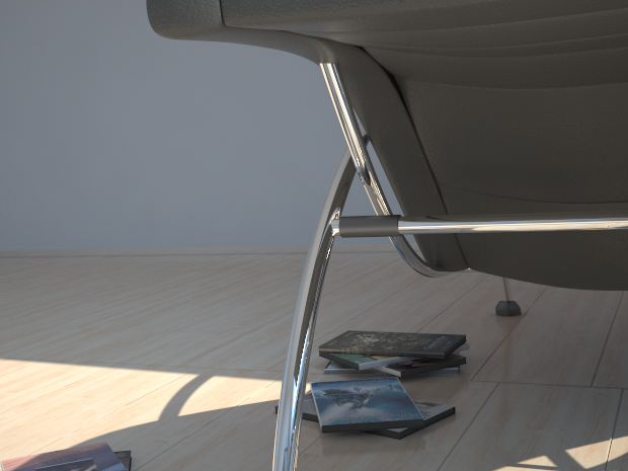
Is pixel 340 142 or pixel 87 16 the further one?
pixel 87 16

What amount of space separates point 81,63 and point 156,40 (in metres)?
0.51

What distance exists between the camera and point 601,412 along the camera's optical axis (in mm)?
1753

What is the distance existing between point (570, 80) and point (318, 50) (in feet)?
1.06

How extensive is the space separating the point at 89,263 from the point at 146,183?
55 cm

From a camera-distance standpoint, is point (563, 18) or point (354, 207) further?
point (354, 207)

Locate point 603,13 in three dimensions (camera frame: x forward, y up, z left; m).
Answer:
(0.76, 0.18, -0.23)

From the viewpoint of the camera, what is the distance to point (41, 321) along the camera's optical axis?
10.1ft

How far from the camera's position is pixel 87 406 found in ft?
6.45

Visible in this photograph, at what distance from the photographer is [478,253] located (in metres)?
1.64

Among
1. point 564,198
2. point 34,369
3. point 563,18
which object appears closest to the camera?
point 563,18

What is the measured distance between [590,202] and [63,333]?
75.0 inches

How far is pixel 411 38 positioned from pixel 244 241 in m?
3.95

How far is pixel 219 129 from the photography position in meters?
4.75

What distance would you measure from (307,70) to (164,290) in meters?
1.49

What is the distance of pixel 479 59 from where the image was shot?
42.2 inches

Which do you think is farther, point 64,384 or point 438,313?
point 438,313

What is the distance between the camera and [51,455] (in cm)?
156

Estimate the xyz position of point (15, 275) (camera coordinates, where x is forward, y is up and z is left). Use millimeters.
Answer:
(4461, -200, 1515)

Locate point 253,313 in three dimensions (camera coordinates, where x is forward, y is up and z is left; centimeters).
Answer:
(300, -26, 20)

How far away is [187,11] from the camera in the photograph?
0.73 m

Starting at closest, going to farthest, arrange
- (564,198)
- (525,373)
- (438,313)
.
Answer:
(564,198) < (525,373) < (438,313)

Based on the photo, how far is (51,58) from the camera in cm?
509
